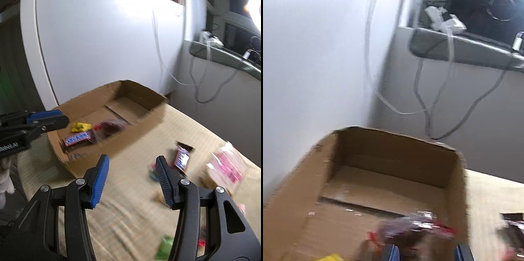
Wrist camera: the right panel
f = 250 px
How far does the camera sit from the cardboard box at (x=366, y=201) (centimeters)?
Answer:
Depth: 29.2 cm.
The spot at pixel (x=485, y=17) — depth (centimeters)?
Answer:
Roughly 131.5 cm.
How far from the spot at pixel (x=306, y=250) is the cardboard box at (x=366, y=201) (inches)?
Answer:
They're about 3.9 in apart.
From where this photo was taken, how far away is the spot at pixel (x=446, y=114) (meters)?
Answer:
I'd say 0.714 m.
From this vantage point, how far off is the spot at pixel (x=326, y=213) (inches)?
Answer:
Roughly 10.5 in from the viewpoint.
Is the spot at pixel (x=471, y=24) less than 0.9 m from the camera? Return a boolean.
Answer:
False
